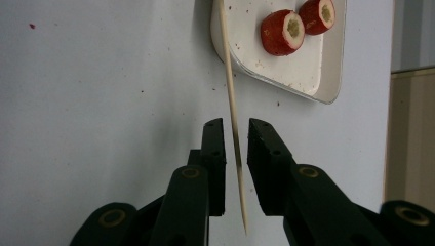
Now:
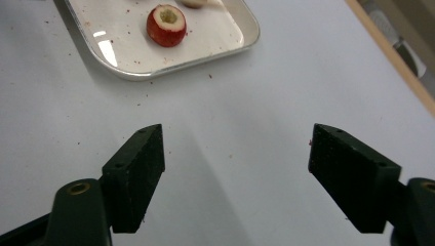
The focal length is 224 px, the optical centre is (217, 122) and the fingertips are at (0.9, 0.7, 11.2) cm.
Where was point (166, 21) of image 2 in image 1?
[288, 30]
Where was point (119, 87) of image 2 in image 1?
[208, 59]
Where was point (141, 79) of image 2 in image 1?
[230, 65]
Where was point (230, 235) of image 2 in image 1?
out of view
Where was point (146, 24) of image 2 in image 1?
[268, 16]
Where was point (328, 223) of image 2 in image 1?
out of view
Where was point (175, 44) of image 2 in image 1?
[276, 55]
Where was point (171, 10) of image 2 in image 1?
[298, 24]
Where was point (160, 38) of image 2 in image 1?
[272, 42]
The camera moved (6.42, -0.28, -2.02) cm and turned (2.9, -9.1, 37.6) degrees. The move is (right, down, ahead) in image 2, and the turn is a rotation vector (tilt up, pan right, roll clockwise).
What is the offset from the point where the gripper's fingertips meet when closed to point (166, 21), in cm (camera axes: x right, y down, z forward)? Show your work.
In image 1: (288, 30)
Lens distortion: small
Without the rotation = (288, 30) rotated by (-2.9, 9.1, -37.6) degrees = (254, 3)
Parallax in x = 254 − 166 = 88 px
Pixels from centre = 254 − 217 = 37 px
Depth = (focal length × move right − pixels from centre × move ahead) ÷ parallax = (224 × 6.42 − 37 × (-2.02)) ÷ 88 = (1438.08 − (-74.74)) ÷ 88 = 1512.82 ÷ 88 = 17.2 cm
Right of the camera = (x − centre x) × depth ÷ focal length = (166 − 217) × 17.2 ÷ 224 = -3.9 cm
Down from the camera = (y − centre y) × depth ÷ focal length = (21 − 122) × 17.2 ÷ 224 = -7.8 cm
Offset = (right, down, depth) − fingertips = (-3.9, -7.8, 17.2) − (0.9, 0.7, 11.2) = (-4.8, -8.5, 6.0) cm
Between the fingers? no
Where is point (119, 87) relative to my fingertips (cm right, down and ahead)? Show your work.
In image 1: (208, 59)
Lens distortion: small
Without the rotation = (208, 59) rotated by (-2.9, 9.1, -37.6) degrees = (209, 78)
Parallax in x = 209 − 119 = 90 px
Pixels from centre = 209 − 217 = -8 px
Depth = (focal length × move right − pixels from centre × move ahead) ÷ parallax = (224 × 6.42 − (-8) × (-2.02)) ÷ 90 = (1438.08 − 16.16) ÷ 90 = 1421.92 ÷ 90 = 15.8 cm
Right of the camera = (x − centre x) × depth ÷ focal length = (119 − 217) × 15.8 ÷ 224 = -6.9 cm
Down from the camera = (y − centre y) × depth ÷ focal length = (87 − 122) × 15.8 ÷ 224 = -2.5 cm
Offset = (right, down, depth) − fingertips = (-6.9, -2.5, 15.8) − (0.9, 0.7, 11.2) = (-7.8, -3.2, 4.6) cm
Between the fingers? no
